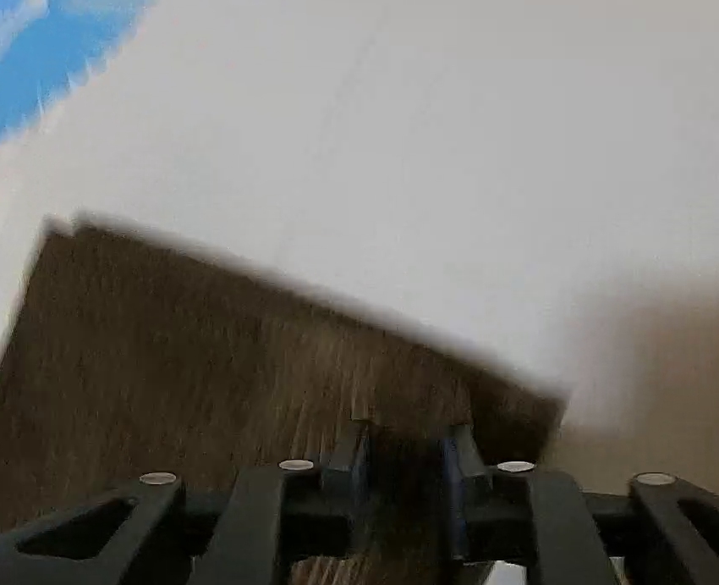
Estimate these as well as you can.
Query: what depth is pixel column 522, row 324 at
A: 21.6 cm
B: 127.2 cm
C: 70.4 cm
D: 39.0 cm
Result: A
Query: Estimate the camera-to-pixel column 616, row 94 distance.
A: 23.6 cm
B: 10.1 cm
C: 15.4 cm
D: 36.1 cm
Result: A
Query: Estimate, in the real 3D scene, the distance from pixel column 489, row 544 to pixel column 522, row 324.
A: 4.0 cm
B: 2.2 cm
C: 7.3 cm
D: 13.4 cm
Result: D
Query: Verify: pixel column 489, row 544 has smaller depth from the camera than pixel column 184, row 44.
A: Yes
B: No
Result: A
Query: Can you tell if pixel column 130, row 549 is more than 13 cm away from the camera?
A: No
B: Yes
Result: A
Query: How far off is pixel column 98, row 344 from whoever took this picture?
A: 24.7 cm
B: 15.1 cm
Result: A
